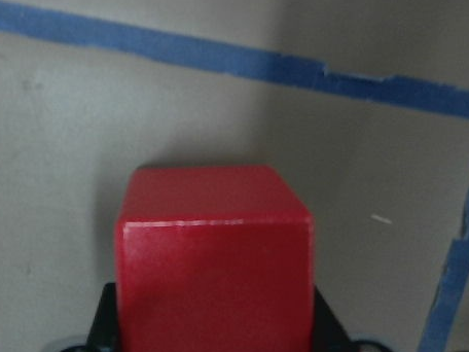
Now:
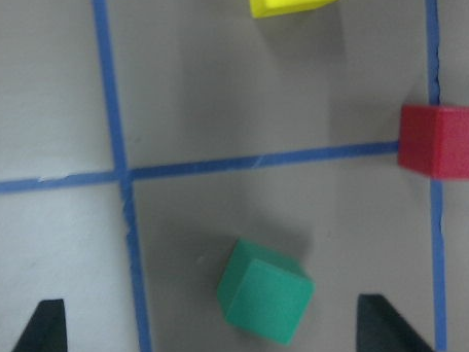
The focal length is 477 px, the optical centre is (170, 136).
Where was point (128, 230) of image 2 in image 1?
[465, 229]
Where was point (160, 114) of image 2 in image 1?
out of view
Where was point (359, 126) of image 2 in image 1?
out of view
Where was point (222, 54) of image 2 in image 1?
out of view
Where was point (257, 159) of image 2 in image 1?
out of view
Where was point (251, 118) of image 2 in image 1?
out of view
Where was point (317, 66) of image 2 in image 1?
out of view
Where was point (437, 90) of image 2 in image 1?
out of view
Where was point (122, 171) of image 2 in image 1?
out of view
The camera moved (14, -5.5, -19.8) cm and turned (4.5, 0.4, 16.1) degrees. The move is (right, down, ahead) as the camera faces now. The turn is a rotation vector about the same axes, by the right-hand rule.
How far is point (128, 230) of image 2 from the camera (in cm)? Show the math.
In image 1: (465, 229)
Lens distortion: small
With the camera's turn undone = (465, 229) rotated by (-4.5, -0.4, -16.1) degrees = (483, 181)
Disparity in x = 483 - 128 = 355 px
Pixels from centre = 483 - 170 = 313 px
Depth = (focal length * move right - pixels from centre * move ahead) / disparity = (477 * 14 - 313 * (-19.8)) / 355 = (6678 - (-6197.4)) / 355 = 12875.4 / 355 = 36.3 cm
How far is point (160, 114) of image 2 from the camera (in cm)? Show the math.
In image 1: out of view, so can't triangulate
Depth ≈ 35.2 cm
